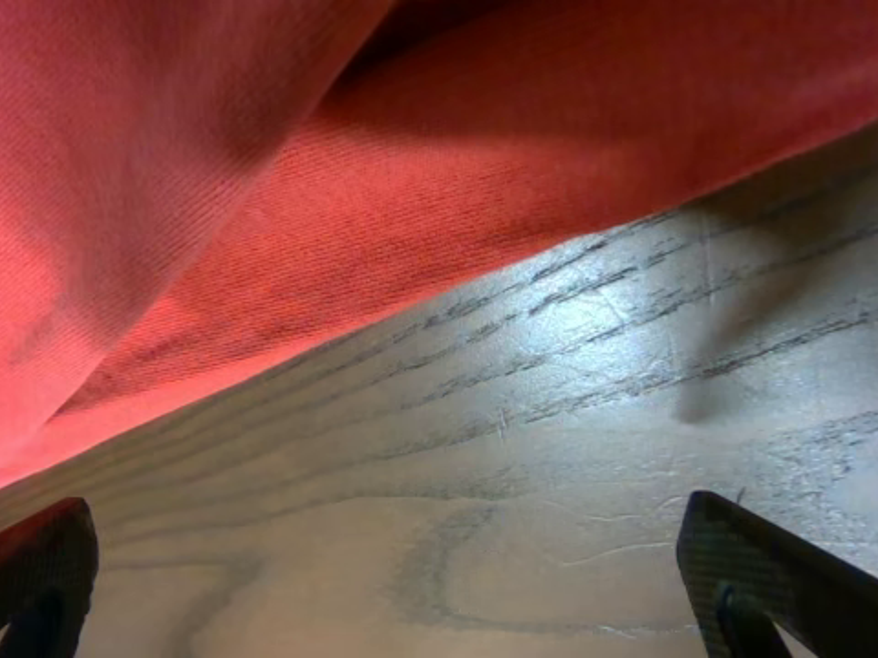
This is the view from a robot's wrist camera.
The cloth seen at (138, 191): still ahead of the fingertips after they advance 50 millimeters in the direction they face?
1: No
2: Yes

1

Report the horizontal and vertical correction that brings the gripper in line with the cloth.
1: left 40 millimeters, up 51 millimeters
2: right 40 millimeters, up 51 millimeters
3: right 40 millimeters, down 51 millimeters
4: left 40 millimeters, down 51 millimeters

1

